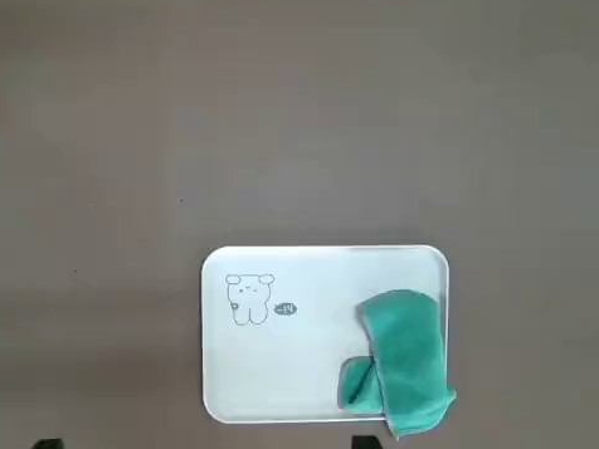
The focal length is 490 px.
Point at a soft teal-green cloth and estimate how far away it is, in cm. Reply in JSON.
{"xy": [402, 384], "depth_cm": 58.7}
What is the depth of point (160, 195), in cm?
59.3
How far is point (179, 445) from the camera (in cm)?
61.2
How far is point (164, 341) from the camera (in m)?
0.60
